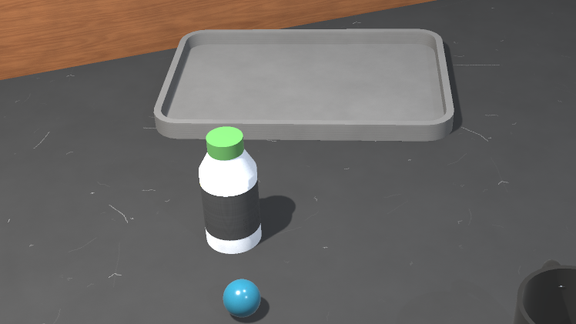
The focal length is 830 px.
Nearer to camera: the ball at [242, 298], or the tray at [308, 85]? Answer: It looks like the ball is nearer.
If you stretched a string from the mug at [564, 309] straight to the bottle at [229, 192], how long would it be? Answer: Estimated: 269 mm.
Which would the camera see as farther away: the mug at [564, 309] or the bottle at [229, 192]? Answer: It would be the bottle.
